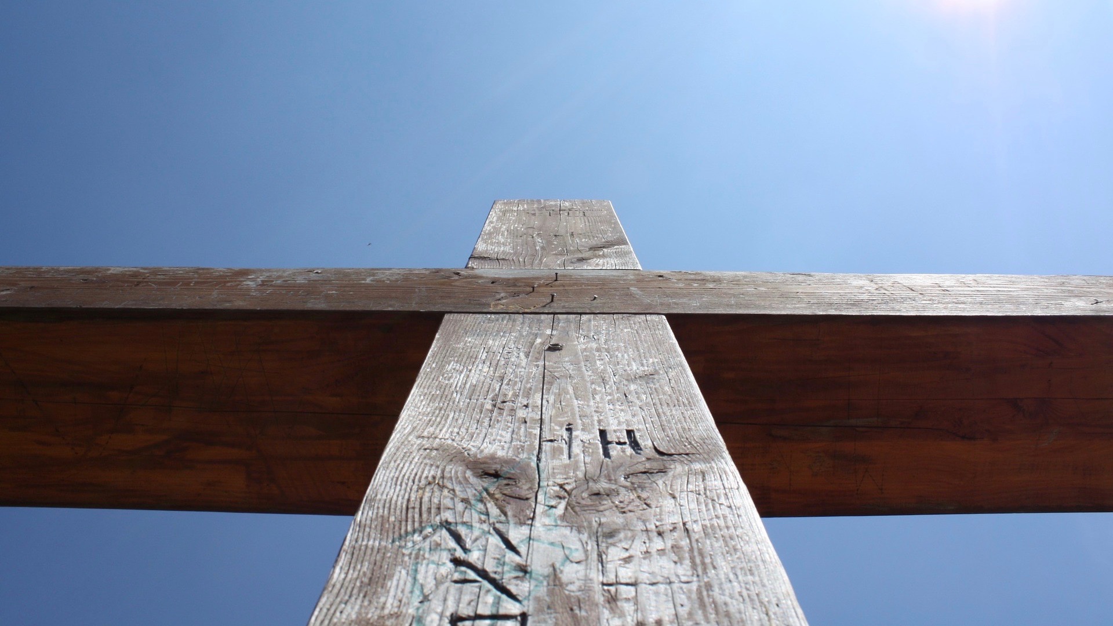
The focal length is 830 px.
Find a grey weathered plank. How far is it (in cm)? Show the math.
Location: (555, 477)
Opposite edges: (384, 457), (748, 497)
Span in pixels = sqrt((748 - 384)^2 + (497 - 457)^2) = 366 px
Actual span ≈ 20.5 cm
Depth = focal length * actual span / span in pixels = 830 * 20.5 / 366 = 46.5 cm
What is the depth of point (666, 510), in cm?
45.4
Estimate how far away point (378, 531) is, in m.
0.435
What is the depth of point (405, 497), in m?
0.461
